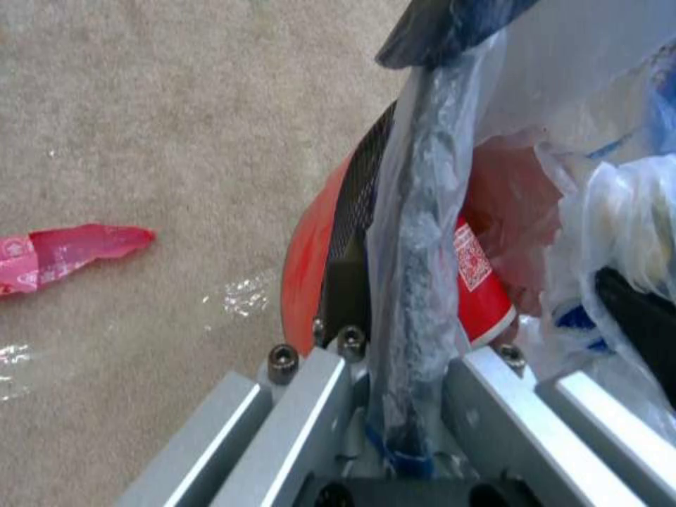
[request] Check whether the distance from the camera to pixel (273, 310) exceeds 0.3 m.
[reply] Yep
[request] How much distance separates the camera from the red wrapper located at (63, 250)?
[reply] 0.358 m
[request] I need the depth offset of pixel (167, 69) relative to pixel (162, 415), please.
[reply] 0.122 m
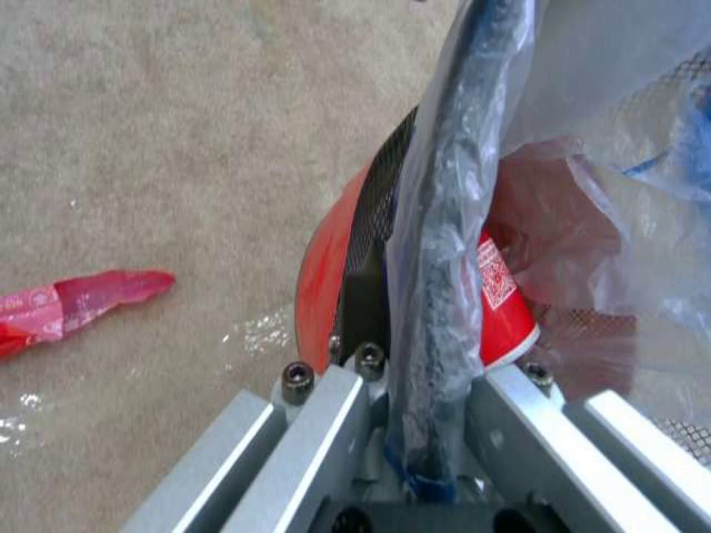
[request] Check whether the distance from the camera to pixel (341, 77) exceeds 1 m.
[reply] Nope
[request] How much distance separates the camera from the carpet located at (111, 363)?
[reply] 0.390 m
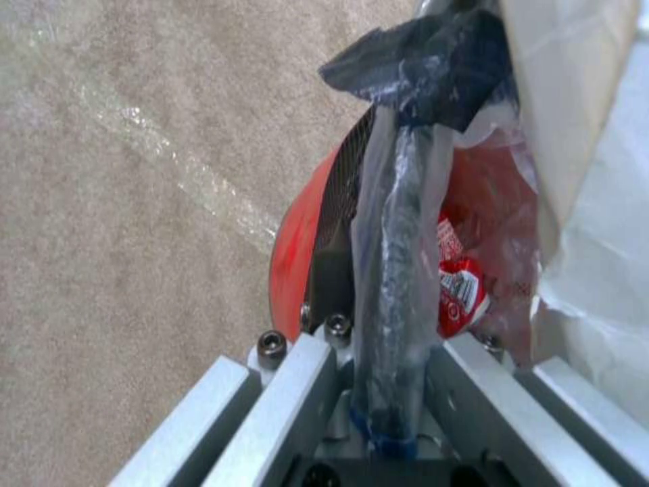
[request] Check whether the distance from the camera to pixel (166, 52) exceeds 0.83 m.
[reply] Nope
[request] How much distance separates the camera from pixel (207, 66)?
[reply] 0.479 m
